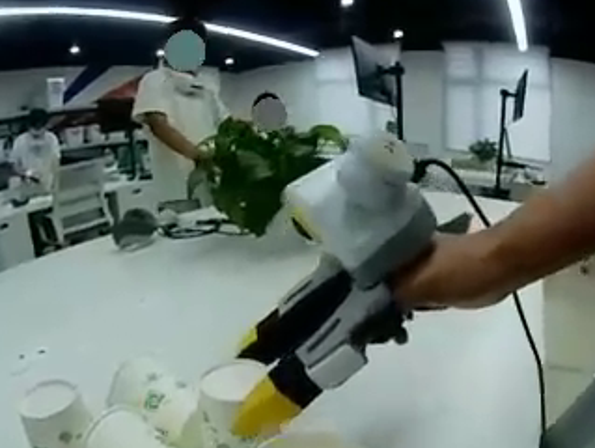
foreground pick, the spot at (x=573, y=389) vs the cup at pixel (x=228, y=398) - the cup at pixel (x=228, y=398)
camera depth of the potted plant at pixel (x=260, y=165) - 0.8 m
camera-to-spot at (x=56, y=413) distance - 0.2 m
